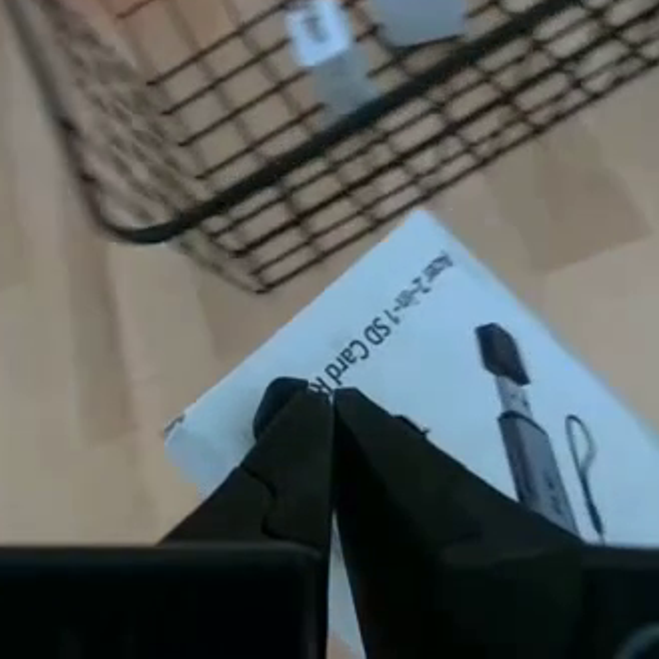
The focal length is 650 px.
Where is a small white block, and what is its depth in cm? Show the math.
Pixel: (325, 49)
Edges: (303, 69), (355, 43)
Apparent size = √((355 - 303)² + (69 - 43)²) = 58 px
Actual size ≈ 2.5 cm
Depth = focal length · actual size / apparent size = 650 · 2.5 / 58 = 28.0 cm
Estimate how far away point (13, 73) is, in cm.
40.9
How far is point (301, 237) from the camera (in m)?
0.31
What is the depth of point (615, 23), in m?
0.30
